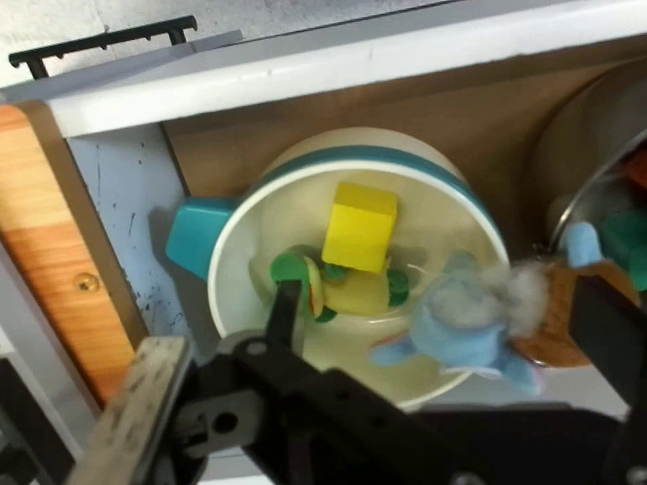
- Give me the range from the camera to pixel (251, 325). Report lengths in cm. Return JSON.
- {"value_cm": 23.9}
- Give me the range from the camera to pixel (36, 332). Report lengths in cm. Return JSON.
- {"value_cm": 17.7}
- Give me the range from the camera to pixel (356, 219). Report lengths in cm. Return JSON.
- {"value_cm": 21.6}
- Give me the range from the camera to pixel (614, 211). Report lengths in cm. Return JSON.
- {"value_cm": 23.6}
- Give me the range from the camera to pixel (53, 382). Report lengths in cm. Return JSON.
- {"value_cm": 18.3}
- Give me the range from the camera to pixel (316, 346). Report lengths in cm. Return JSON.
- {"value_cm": 25.7}
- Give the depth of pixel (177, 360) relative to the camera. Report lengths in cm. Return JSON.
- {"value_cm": 11.0}
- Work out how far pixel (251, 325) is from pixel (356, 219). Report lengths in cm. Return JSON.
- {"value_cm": 7.3}
